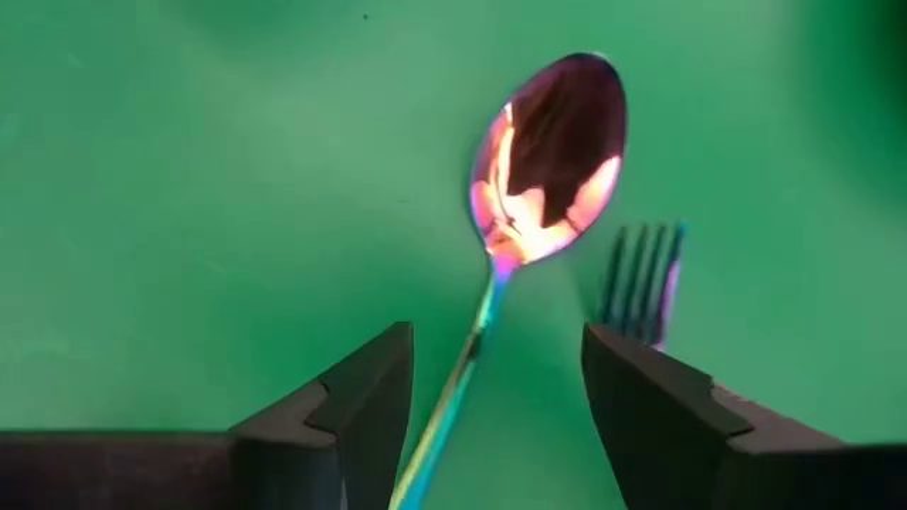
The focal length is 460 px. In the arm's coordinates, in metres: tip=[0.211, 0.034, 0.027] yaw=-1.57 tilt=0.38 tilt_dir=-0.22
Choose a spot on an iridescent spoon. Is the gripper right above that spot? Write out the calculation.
Iridescent spoon: pixel (546, 169)
Spot straight below the gripper: (479, 317)
Error right in the picture: about 0.019 m
Error up in the picture: about 0.045 m
Picture right, in the arm's axes = (cos(yaw), sin(yaw)) = (cos(-1.57), sin(-1.57)) = (0.001, -1.000)
Picture up, in the arm's axes = (-sin(yaw), cos(yaw)) = (1.000, 0.001)
Move = error right * picture right + error up * picture up = 0.019 * (0.001, -1.000) + 0.045 * (1.000, 0.001) = (0.045, -0.019) m
Target = tip + move = (0.211, 0.034) + (0.045, -0.019) = (0.256, 0.015) m
Length of the move = sqrt(0.045^2 + (-0.019)^2) = 0.049 m
Lined up (within 0.02 m)? 0.049 >= 0.02, so no
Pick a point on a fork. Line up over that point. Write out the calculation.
Fork: pixel (638, 299)
Spot straight below the gripper: (479, 317)
Error right in the picture: about 0.052 m
Error up in the picture: about 0.005 m
Picture right, in the arm's axes = (cos(yaw), sin(yaw)) = (cos(-1.57), sin(-1.57)) = (0.001, -1.000)
Picture up, in the arm's axes = (-sin(yaw), cos(yaw)) = (1.000, 0.001)
Move = error right * picture right + error up * picture up = 0.052 * (0.001, -1.000) + 0.005 * (1.000, 0.001) = (0.005, -0.052) m
Target = tip + move = (0.211, 0.034) + (0.005, -0.052) = (0.216, -0.018) m
Length of the move = sqrt(0.005^2 + (-0.052)^2) = 0.052 m
Lined up before the move (within 0.02 m)? 0.052 >= 0.02, so no
